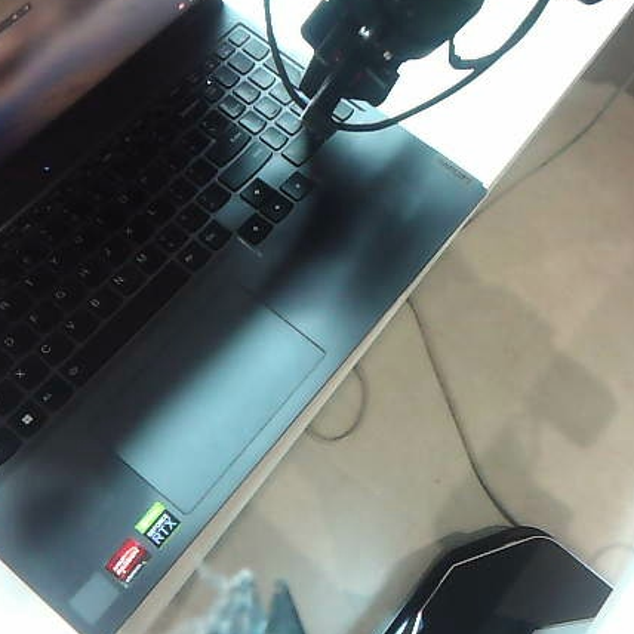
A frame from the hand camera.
the keypad near column 270, row 98 distance along gripper axis (cm): 41.6
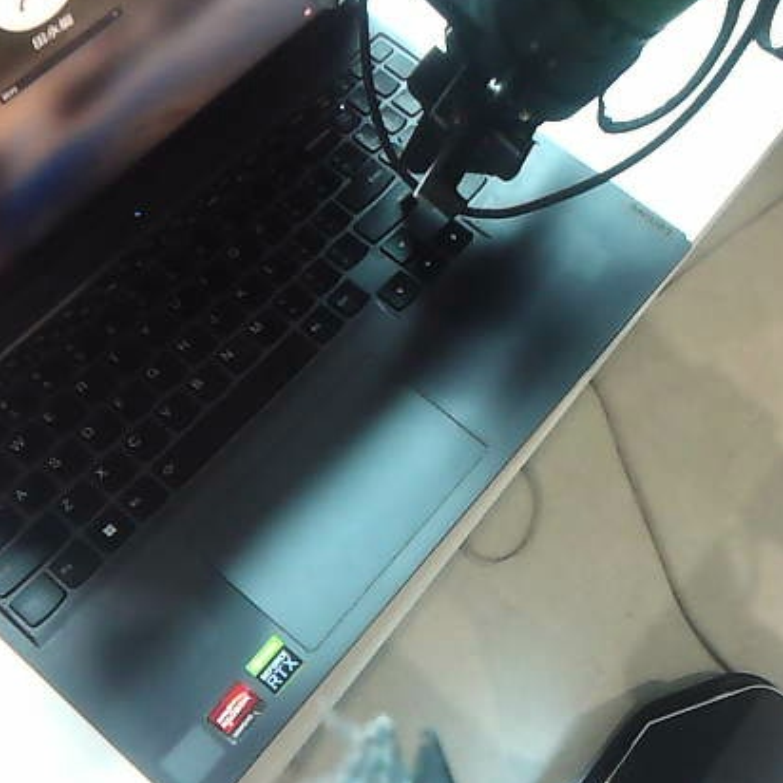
the touchpad near column 362, row 506 distance along gripper axis (cm): 25.6
